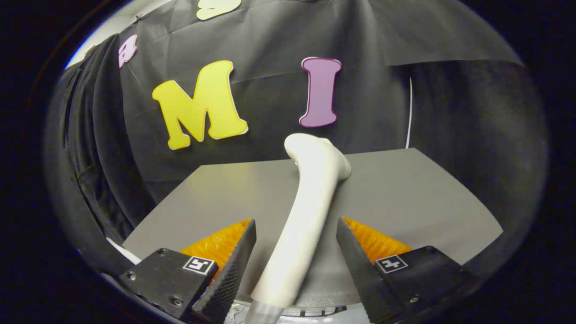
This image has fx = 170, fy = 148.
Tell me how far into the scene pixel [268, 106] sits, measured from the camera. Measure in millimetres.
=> 549 millimetres
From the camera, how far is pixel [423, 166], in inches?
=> 8.2 inches
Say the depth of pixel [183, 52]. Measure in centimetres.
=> 41.9 centimetres
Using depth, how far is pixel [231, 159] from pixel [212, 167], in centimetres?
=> 28.1 centimetres
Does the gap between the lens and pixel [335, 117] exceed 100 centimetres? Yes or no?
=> no
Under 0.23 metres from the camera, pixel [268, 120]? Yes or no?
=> no
